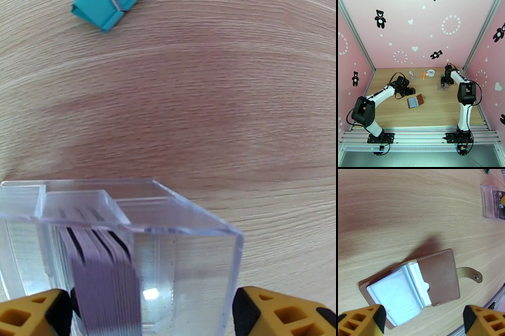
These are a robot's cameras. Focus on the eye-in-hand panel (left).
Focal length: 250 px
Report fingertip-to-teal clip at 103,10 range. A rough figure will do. 0.14 m.
